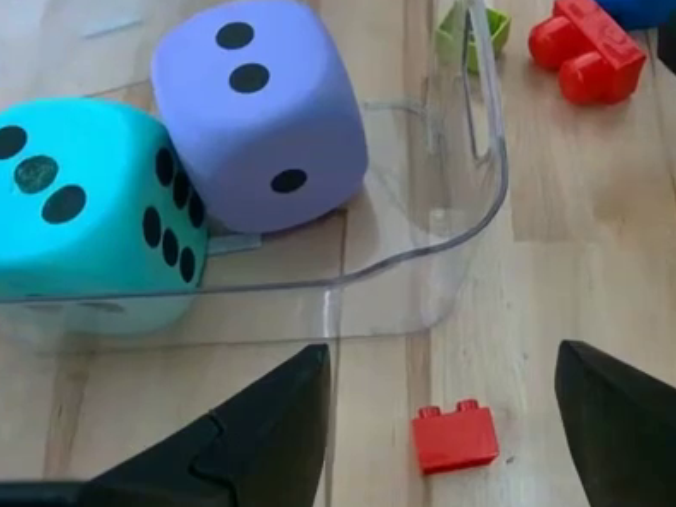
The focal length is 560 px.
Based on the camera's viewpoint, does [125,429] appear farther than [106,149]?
Yes

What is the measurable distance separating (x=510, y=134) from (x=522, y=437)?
0.168 metres

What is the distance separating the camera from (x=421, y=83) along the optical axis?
336 millimetres

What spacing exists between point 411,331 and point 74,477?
0.166 meters

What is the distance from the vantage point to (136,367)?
0.910 feet

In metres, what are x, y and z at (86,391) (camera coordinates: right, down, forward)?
(-0.119, 0.066, 0.275)

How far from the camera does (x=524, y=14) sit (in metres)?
0.351

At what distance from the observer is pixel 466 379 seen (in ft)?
0.826

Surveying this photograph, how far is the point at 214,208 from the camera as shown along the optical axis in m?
0.262

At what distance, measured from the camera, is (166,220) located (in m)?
0.250

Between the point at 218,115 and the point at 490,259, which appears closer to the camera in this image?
the point at 218,115

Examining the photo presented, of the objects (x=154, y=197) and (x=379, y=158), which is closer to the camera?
(x=154, y=197)

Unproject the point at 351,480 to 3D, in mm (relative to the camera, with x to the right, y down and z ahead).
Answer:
(6, 99, 239)

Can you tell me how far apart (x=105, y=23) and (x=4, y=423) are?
265 mm

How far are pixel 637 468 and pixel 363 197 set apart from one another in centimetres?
24.2

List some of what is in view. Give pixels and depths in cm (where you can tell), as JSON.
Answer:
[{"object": "small red block", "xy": [456, 439], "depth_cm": 21.1}, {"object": "teal die", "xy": [59, 211], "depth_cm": 21.9}, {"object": "purple die", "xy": [259, 112], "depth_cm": 23.1}, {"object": "clear plastic wall", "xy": [409, 262]}]

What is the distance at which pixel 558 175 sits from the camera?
29.4 centimetres

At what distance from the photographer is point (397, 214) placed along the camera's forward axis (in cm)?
29.7
